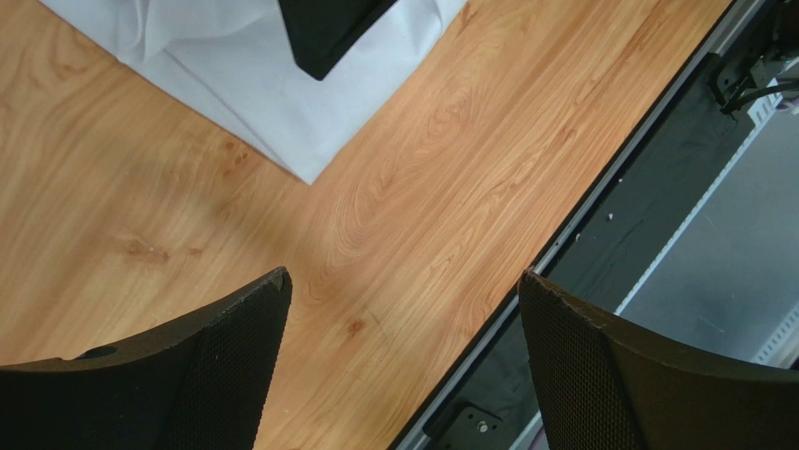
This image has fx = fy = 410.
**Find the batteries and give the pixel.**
I can't tell, because I don't see any batteries.

